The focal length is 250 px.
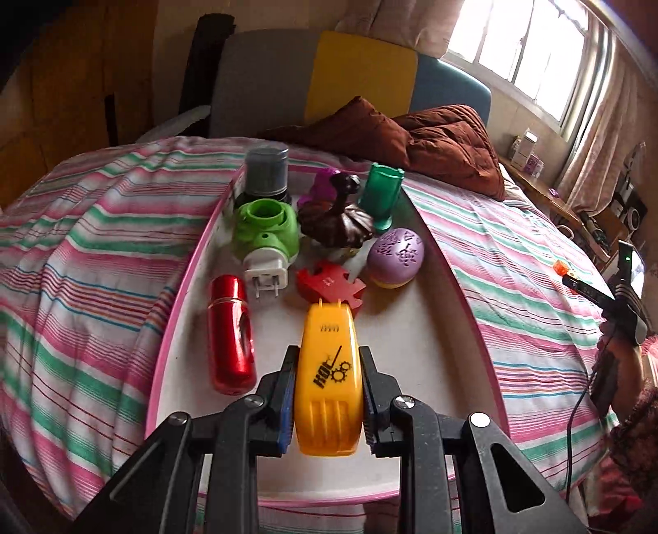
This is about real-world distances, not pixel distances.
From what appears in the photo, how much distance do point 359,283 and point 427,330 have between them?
64 mm

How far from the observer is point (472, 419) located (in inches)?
2.49

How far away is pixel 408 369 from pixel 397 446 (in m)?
0.097

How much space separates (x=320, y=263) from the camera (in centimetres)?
18.4

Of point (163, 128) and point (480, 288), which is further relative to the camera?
point (163, 128)

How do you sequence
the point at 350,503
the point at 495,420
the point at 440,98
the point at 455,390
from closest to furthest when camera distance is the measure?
1. the point at 350,503
2. the point at 495,420
3. the point at 455,390
4. the point at 440,98

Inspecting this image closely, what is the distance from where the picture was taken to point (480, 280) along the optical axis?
9.62 inches

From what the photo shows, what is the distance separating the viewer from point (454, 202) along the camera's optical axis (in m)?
0.374

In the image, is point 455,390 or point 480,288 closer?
point 455,390

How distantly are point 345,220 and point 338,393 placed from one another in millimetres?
136

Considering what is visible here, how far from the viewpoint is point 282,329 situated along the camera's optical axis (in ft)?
0.526

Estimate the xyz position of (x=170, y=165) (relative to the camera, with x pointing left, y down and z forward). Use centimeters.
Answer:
(24.3, -19.0, 30.3)

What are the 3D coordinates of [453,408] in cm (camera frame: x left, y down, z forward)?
(-8.4, 8.0, 13.8)

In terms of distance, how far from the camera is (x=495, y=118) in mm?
927

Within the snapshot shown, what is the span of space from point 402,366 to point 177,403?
0.140 metres

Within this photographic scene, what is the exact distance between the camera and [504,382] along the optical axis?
0.158 meters

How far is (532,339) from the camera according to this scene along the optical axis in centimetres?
20.0

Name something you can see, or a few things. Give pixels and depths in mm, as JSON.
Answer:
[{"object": "red cylinder", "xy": [230, 335], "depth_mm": 125}, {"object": "grey jar", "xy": [266, 170], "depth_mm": 210}, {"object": "purple perforated egg", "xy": [395, 256], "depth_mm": 184}, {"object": "yellow case", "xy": [327, 377], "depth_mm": 92}, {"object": "green cup", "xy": [380, 195], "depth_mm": 240}]
